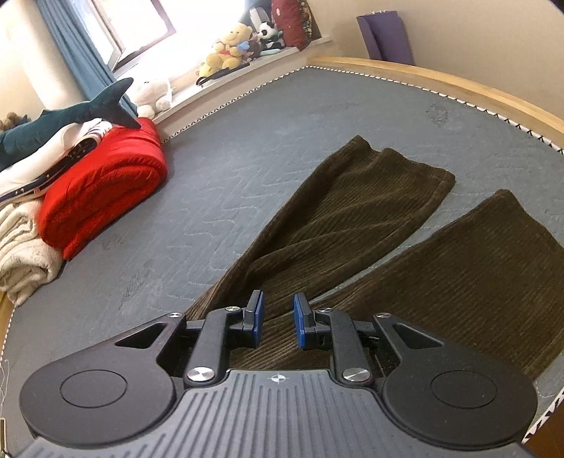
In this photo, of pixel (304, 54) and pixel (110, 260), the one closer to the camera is pixel (110, 260).
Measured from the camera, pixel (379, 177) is 40.3 cm away.
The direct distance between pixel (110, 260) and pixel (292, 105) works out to 77.3 cm.
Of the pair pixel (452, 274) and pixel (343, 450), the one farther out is pixel (452, 274).
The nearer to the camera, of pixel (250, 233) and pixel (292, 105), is pixel (250, 233).
